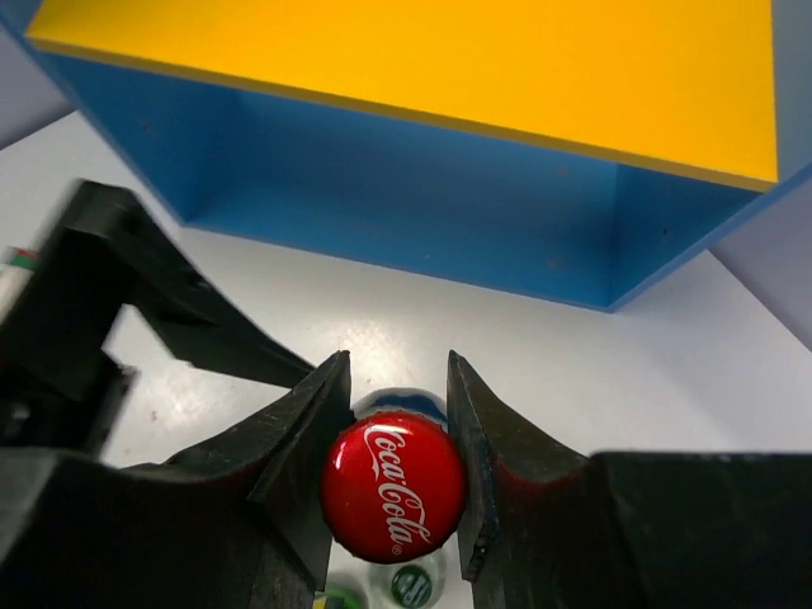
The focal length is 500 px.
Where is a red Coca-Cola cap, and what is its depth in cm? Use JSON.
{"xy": [393, 481], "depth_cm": 8.5}
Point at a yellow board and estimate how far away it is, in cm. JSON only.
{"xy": [647, 83], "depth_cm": 32.6}
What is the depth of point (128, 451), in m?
0.50
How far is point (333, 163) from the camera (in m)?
0.60
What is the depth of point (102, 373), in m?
0.20
